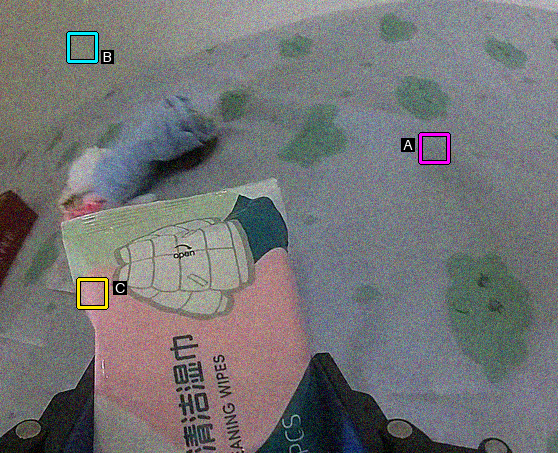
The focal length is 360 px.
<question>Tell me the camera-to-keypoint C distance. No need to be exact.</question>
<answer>About 4 inches.</answer>
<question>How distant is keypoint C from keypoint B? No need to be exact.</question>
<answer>The distance is about 23 inches.</answer>
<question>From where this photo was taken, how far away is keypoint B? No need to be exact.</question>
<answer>It's about 20 inches away.</answer>
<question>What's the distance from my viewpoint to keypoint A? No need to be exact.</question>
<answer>Maybe 9 inches.</answer>
